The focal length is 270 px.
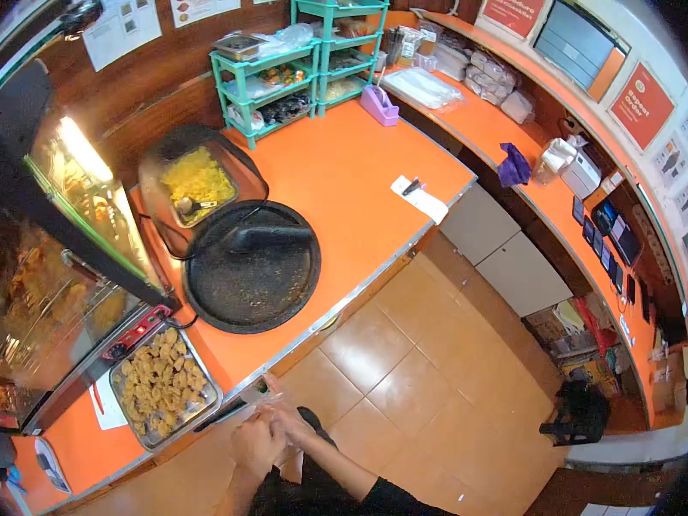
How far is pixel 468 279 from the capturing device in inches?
64.61

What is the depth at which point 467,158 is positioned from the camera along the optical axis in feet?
4.06

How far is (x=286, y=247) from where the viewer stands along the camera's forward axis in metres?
0.62

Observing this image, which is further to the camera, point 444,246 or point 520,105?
point 444,246

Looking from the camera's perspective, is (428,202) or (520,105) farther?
(520,105)

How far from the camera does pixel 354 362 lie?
1359 millimetres

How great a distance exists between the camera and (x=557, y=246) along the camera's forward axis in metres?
0.95

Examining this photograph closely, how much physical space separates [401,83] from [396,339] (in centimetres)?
130.3

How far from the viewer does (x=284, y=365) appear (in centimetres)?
111.3

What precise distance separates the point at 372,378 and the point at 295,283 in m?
0.99

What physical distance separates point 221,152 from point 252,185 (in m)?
0.20

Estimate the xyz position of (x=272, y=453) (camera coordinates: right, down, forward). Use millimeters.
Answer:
(-107, 306, 319)

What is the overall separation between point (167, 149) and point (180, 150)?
5.4cm

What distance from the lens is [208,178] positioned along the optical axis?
0.71 metres

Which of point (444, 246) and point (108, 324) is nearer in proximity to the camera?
point (108, 324)

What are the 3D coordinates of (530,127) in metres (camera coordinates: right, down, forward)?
(1.015, -0.698, 1.030)

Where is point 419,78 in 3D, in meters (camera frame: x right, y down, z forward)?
(0.353, -0.813, 0.965)

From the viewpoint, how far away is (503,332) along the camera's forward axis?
4.930 feet

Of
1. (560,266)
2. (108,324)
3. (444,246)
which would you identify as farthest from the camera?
(444,246)

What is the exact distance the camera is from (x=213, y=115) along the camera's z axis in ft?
2.42

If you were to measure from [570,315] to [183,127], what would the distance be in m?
2.21

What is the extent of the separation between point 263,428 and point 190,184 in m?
0.70

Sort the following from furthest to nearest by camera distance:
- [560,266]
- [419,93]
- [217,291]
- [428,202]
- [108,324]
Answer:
[560,266], [419,93], [428,202], [217,291], [108,324]
